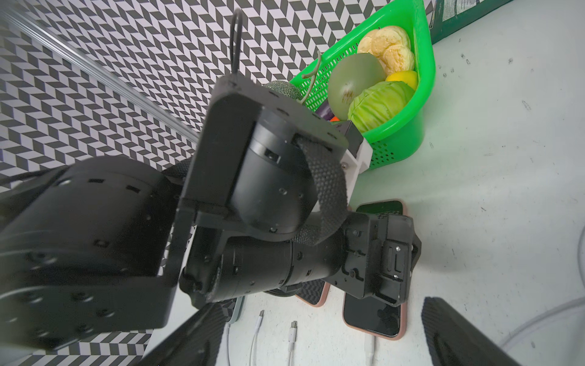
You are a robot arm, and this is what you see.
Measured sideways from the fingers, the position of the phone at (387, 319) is 27 millimetres right.
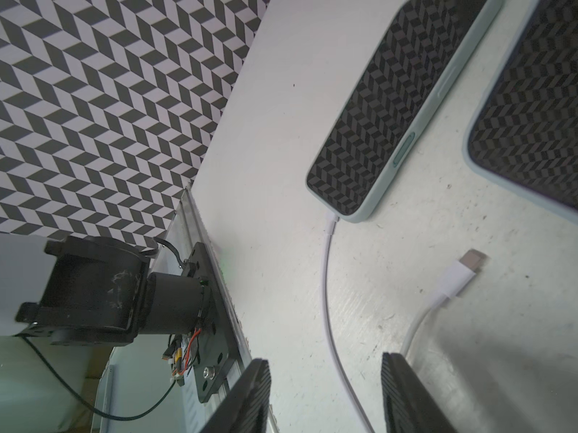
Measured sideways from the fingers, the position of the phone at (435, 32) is 74 millimetres right.
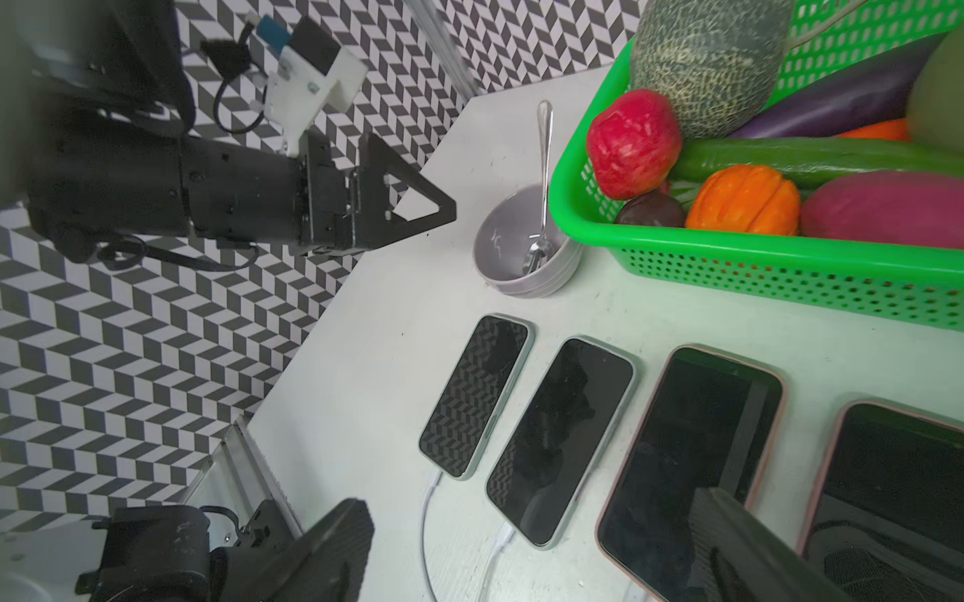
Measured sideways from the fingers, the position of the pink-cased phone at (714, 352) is 150 millimetres right.
